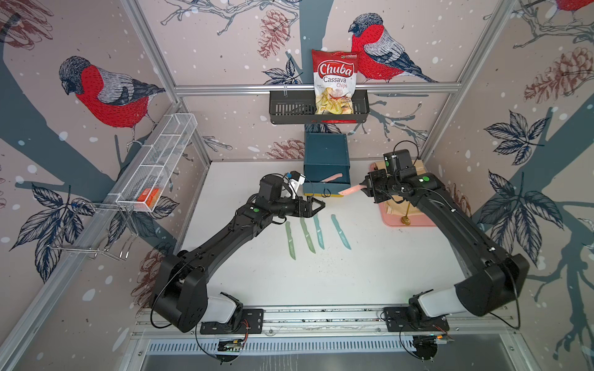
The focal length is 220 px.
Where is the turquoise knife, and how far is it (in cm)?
(335, 220), 99.1 cm
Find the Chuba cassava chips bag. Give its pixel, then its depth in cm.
(335, 73), 83.5 cm
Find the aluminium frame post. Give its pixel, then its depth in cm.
(165, 72), 87.6 cm
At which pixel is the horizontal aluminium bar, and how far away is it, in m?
(178, 86), 0.944 m
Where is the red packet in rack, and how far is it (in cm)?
(148, 196), 64.9 cm
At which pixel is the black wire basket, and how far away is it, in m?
(288, 106), 0.958 m
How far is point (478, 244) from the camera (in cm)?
44.2
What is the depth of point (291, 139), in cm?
120.2
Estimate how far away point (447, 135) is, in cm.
110.4
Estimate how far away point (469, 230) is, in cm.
45.8
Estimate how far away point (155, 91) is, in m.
0.869
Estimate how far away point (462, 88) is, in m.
0.943
